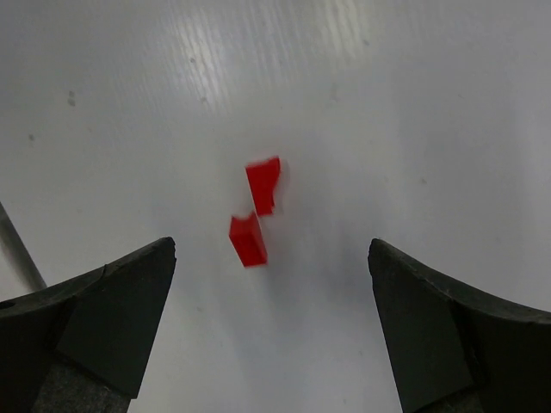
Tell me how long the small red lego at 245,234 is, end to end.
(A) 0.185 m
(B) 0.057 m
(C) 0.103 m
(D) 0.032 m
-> D
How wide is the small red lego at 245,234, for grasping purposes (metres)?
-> 0.018 m
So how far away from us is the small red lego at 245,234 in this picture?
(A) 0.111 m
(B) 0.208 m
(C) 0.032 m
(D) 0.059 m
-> B
